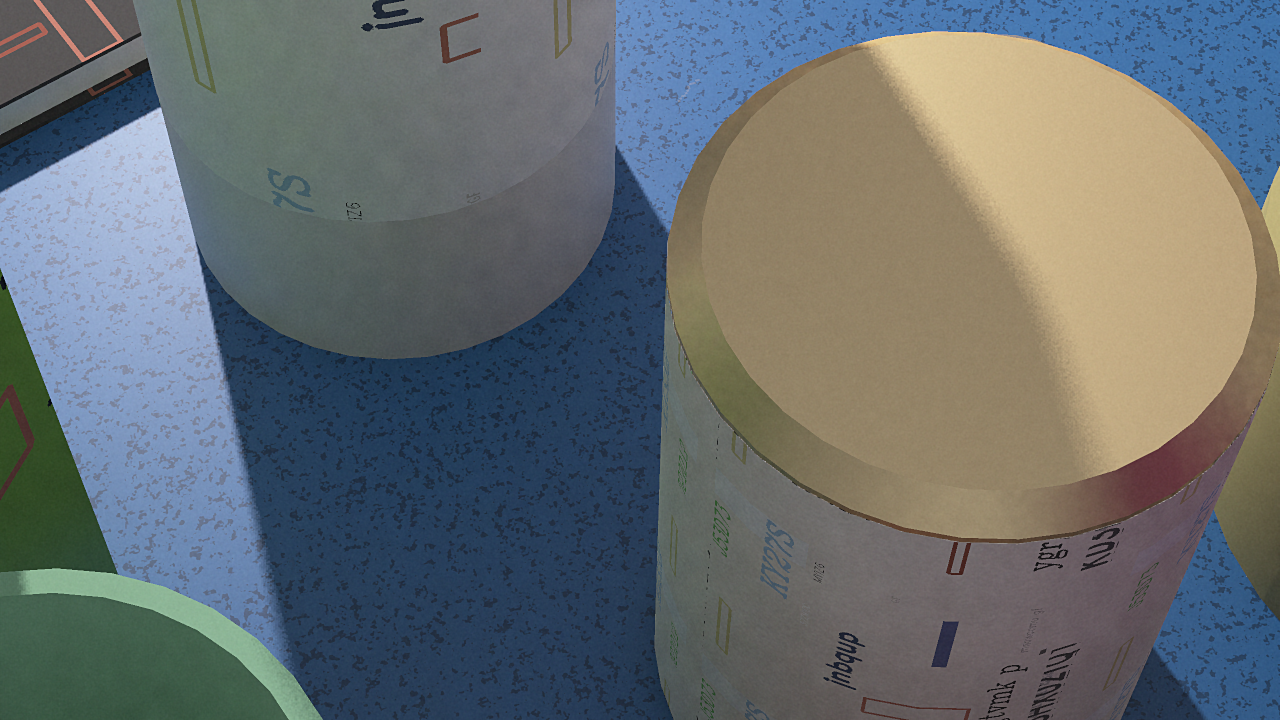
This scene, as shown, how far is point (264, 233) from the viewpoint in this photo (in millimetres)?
381

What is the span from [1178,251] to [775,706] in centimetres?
8.4

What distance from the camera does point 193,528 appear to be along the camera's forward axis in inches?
15.21

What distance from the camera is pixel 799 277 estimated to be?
281 mm

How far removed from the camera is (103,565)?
354 mm

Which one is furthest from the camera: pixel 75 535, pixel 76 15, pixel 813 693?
pixel 76 15

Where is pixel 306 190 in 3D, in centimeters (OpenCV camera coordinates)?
(-5.1, -2.6, 36.5)

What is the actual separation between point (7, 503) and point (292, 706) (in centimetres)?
7.9

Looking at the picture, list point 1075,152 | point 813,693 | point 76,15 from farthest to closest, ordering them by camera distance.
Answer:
point 76,15 > point 813,693 > point 1075,152

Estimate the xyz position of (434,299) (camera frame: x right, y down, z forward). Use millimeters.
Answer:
(-34, -10, 391)

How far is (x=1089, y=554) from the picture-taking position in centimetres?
27.4

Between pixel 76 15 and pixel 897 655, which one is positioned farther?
pixel 76 15

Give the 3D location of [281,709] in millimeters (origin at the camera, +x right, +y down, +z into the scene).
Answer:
(-38, 37, 254)

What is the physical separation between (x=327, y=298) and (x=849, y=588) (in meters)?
0.136

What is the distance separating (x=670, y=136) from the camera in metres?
0.430

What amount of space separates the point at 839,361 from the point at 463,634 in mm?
122

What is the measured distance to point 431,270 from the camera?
0.383 m

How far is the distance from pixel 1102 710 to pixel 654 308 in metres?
0.117

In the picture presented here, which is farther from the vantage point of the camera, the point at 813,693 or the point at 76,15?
the point at 76,15

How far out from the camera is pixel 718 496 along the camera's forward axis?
0.954 ft

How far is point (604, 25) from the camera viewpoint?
1.221ft

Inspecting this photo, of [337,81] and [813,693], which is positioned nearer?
[813,693]
